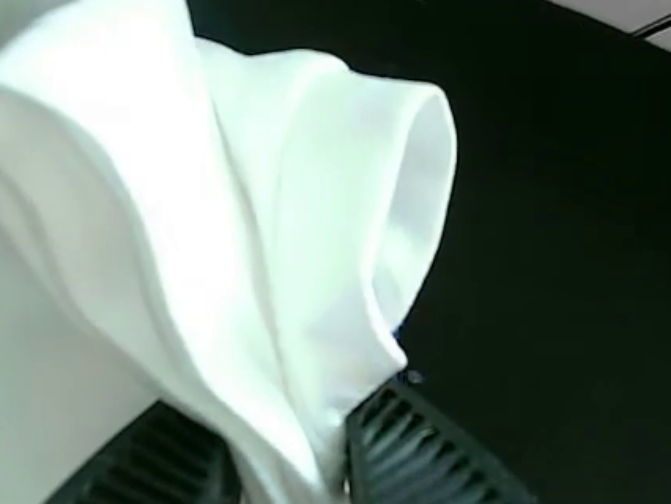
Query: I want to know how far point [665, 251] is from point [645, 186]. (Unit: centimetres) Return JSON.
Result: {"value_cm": 3.5}
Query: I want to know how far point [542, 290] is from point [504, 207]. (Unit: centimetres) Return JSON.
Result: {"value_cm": 4.2}
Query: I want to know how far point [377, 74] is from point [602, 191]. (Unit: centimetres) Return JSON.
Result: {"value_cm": 13.5}
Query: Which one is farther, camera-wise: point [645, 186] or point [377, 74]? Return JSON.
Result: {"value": "point [645, 186]"}
